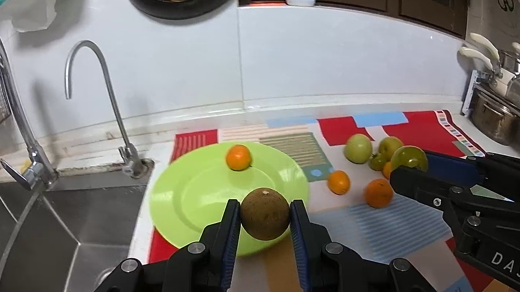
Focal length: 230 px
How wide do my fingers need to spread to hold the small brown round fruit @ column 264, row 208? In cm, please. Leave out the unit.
2.4

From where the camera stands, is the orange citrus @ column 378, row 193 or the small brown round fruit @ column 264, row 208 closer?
small brown round fruit

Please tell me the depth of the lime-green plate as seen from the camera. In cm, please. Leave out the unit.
30.8

